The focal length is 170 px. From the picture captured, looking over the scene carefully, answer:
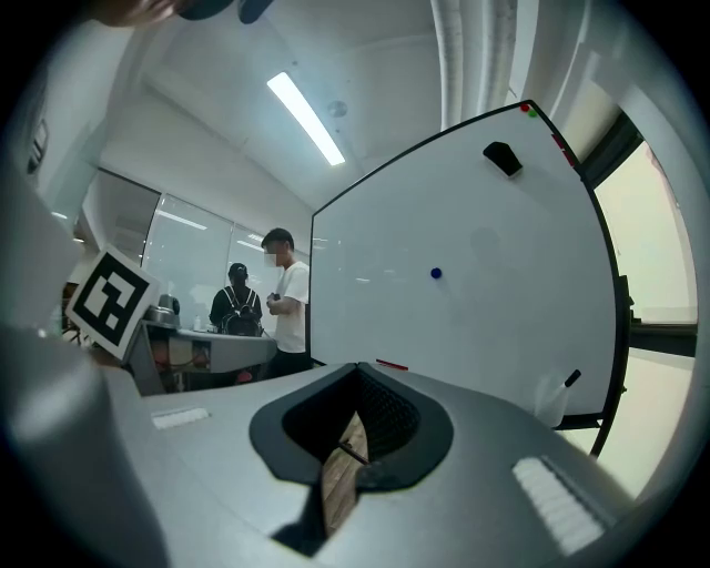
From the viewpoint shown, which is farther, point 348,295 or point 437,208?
point 348,295

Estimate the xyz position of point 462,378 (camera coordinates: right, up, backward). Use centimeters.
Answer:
(28.5, -26.5, -37.5)

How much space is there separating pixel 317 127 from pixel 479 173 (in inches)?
64.57

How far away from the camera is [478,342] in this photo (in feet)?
1.187

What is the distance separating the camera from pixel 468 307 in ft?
1.282

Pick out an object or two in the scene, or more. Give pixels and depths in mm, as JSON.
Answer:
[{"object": "magnet", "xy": [434, 273], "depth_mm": 465}]

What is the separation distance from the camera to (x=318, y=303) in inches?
34.81

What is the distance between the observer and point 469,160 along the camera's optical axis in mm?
392

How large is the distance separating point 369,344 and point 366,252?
36.3 cm

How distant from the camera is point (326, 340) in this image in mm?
811

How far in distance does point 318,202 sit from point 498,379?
3758mm

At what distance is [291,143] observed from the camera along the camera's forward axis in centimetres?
186.9

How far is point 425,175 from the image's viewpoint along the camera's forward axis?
1.647ft

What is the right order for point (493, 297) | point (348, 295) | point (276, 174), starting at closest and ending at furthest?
point (493, 297)
point (348, 295)
point (276, 174)

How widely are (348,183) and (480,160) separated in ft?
9.093

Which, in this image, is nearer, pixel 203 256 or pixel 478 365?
pixel 478 365

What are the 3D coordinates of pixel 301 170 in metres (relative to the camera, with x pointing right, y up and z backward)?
(-0.923, 1.838, -2.399)

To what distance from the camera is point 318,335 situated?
0.861 meters
